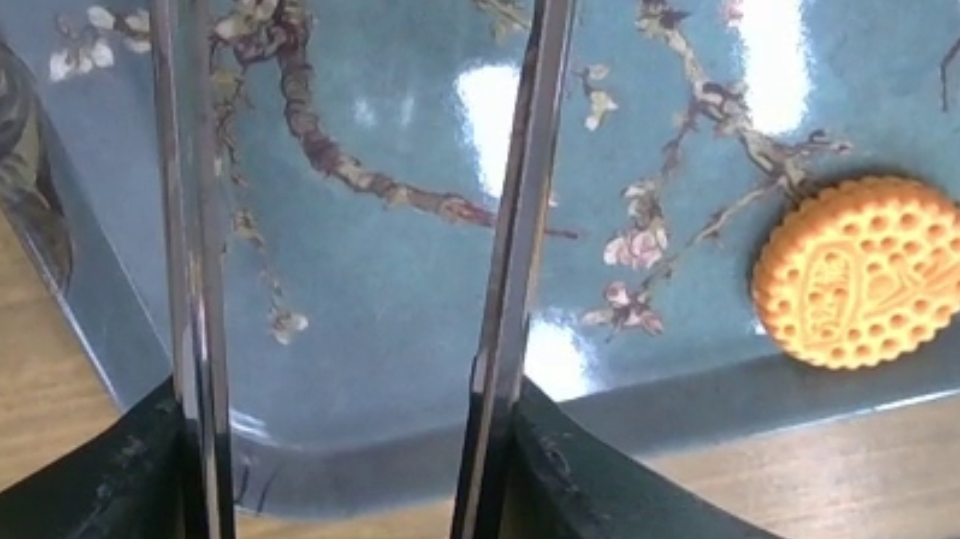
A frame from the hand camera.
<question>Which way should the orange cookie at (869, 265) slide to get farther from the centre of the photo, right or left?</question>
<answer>right</answer>
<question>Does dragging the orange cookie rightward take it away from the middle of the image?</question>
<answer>yes</answer>
